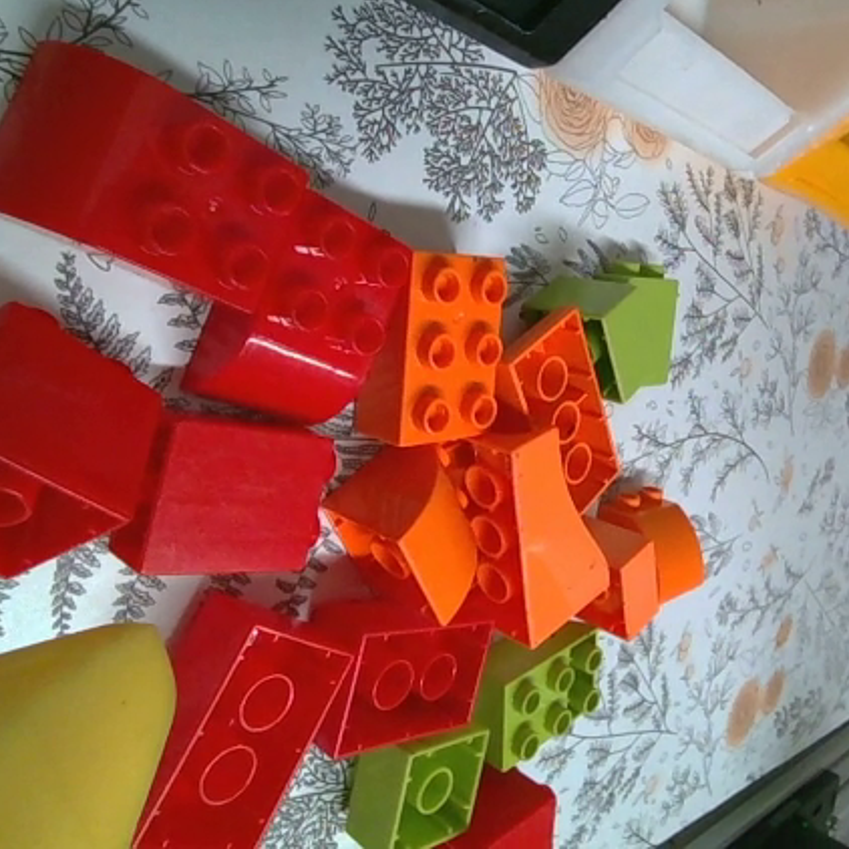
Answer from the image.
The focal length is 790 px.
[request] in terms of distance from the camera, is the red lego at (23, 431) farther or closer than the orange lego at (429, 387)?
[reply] closer
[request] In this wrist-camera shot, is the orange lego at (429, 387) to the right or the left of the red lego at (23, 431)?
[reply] right
